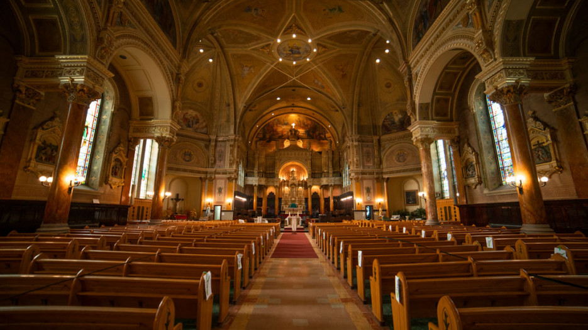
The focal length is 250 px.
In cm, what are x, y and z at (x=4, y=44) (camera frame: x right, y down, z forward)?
(-953, -396, 812)

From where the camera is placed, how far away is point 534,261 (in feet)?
9.39

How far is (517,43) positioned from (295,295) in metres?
10.3

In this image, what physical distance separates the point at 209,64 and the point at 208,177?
9809 millimetres

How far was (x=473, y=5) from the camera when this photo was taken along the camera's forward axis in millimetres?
8500

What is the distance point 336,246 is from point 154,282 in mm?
4203

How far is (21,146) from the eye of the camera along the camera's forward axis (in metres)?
8.34

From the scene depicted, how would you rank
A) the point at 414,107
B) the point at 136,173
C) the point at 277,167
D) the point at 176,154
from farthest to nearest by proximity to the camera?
the point at 277,167, the point at 176,154, the point at 136,173, the point at 414,107

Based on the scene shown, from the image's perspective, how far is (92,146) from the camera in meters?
12.5

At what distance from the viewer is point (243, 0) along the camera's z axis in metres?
15.2

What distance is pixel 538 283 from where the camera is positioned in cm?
232

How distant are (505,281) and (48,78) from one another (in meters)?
12.3

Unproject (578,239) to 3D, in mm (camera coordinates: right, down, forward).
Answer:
(5945, 1552, 5152)

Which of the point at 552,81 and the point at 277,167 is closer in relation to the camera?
the point at 552,81

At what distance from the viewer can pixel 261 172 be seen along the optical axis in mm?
32906

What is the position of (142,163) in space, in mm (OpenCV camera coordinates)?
(-10258, -85, 16672)

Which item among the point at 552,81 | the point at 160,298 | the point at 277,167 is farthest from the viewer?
the point at 277,167

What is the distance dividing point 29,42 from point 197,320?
37.0 feet

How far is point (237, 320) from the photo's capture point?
3.00 m

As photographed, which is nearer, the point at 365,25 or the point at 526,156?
the point at 526,156

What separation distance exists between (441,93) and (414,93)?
1410 mm

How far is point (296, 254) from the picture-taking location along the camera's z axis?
26.3 ft

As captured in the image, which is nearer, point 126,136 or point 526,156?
point 526,156
